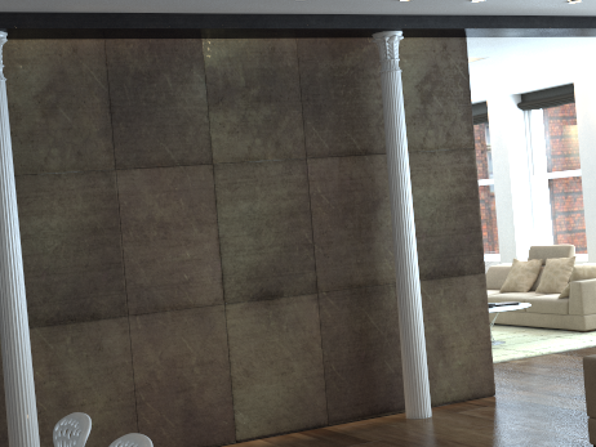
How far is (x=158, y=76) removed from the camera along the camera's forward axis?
798 centimetres

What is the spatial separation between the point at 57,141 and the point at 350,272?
2.41m

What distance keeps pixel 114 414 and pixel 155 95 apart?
221 cm

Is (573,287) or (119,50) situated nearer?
(119,50)

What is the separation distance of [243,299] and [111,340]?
1.01 meters

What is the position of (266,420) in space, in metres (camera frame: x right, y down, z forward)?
(-0.23, 1.43, 8.28)

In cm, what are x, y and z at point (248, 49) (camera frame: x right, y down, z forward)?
(-36, -126, 830)

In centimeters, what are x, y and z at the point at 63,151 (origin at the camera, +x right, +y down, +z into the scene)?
(-156, -48, 766)

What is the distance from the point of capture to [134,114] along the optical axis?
7.89 meters

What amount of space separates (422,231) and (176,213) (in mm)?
2053

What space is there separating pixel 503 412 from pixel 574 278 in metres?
4.59

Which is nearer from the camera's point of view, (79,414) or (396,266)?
(79,414)

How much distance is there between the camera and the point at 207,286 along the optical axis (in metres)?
8.10

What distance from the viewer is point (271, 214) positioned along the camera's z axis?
8350 millimetres

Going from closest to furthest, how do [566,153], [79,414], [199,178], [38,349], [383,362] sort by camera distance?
[79,414] → [38,349] → [199,178] → [383,362] → [566,153]

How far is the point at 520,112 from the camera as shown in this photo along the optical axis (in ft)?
52.4

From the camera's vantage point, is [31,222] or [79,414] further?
[31,222]

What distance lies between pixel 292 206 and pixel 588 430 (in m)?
2.72

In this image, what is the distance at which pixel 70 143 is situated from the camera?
7.68 m

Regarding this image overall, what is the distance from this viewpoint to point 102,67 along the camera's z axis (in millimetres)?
7801

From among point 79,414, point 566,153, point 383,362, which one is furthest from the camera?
point 566,153

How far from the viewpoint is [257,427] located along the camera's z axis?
825 centimetres

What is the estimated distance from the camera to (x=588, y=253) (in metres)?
14.6
